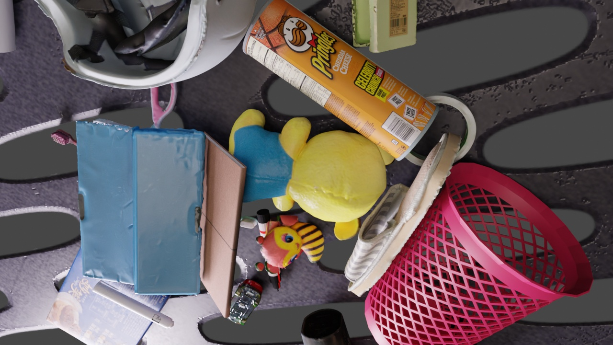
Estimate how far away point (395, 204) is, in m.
0.504
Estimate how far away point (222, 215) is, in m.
0.585
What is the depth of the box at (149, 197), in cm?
58.3
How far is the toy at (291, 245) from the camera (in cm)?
62.6
